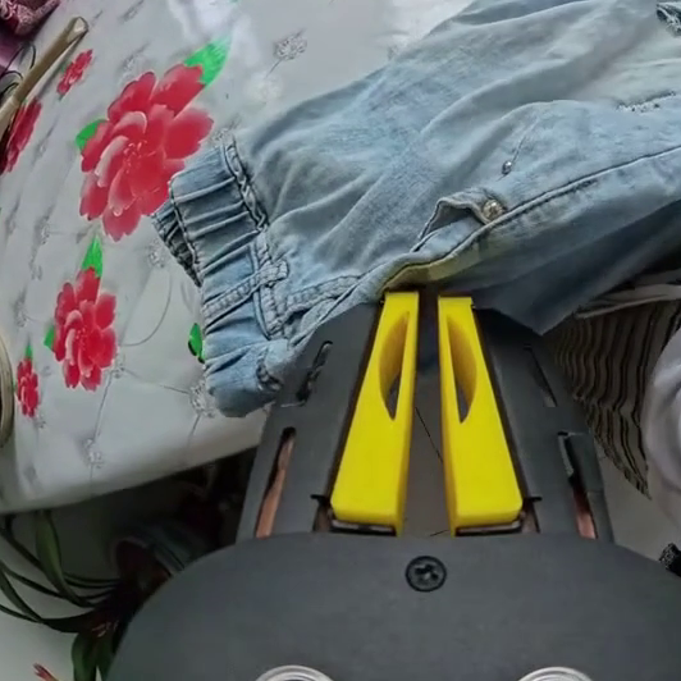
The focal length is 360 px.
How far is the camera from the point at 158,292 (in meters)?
0.31

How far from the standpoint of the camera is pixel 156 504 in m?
0.87

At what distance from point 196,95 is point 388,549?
40.4cm

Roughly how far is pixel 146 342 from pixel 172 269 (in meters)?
0.07

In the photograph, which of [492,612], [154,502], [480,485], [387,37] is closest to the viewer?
[492,612]

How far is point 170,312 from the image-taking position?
30.8 cm

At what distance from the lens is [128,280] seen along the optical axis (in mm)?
325

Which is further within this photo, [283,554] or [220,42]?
[220,42]

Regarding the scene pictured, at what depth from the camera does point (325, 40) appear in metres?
0.27

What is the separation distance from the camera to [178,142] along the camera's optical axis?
1.010 feet

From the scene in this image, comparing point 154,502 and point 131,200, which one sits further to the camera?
point 154,502

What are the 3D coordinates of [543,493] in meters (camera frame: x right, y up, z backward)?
(0.038, -0.032, -0.060)

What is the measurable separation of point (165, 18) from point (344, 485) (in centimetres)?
55.3

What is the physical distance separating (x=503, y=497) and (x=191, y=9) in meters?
0.55

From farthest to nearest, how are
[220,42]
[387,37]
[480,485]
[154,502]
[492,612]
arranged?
[154,502]
[220,42]
[387,37]
[480,485]
[492,612]

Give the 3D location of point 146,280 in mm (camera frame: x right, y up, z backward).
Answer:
(-185, 49, -318)

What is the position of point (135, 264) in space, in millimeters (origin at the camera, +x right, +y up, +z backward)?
(-203, 66, -323)

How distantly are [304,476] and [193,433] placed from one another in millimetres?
272

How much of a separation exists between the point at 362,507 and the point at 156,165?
0.37m

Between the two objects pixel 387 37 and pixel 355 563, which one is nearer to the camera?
pixel 355 563

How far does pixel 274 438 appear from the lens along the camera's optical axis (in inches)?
3.22

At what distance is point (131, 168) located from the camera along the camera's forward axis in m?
0.33

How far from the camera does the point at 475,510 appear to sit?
2.42 inches
